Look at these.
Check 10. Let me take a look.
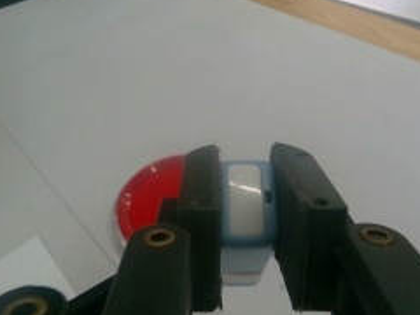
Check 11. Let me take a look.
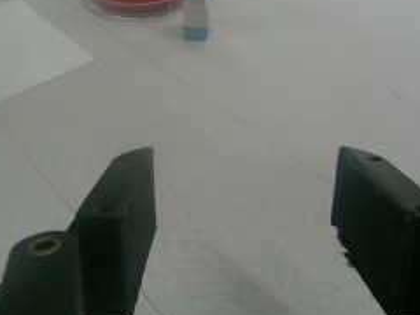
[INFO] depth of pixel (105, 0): 25.9 centimetres
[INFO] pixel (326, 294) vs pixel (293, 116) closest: pixel (326, 294)
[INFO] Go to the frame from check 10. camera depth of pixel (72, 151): 27.7 centimetres
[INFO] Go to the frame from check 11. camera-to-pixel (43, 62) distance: 22.9 centimetres
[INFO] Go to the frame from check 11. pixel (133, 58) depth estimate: 23.4 centimetres
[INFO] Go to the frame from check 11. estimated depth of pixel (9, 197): 16.2 centimetres
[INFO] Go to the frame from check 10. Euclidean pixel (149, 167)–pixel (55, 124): 10.8 centimetres
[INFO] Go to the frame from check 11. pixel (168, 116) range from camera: 20.0 centimetres
